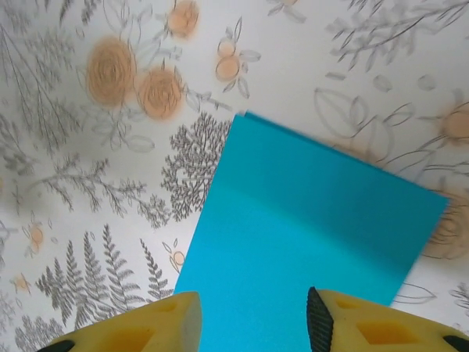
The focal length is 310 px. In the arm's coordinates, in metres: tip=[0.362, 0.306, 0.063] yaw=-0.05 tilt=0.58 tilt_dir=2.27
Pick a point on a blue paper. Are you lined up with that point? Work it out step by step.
Blue paper: pixel (313, 227)
Going straight down, the gripper lands at: (299, 262)
Offset right in the image ≈ 0.006 m
Offset up in the image ≈ 0.016 m
Image right, in the arm's axes = (cos(yaw), sin(yaw)) = (cos(-0.05), sin(-0.05)) = (0.999, -0.050)
Image up, in the arm's axes = (-sin(yaw), cos(yaw)) = (0.050, 0.999)
Move = offset right · image right + offset up · image up = 0.006 · (0.999, -0.050) + 0.016 · (0.050, 0.999) = (0.007, 0.016) m
New position = tip + move = (0.362, 0.306) + (0.007, 0.016) = (0.369, 0.322) m
Length of the move = √(0.007² + 0.016²) = 0.017 m
Lined up (within 0.02 m)? 0.017 < 0.02, so yes
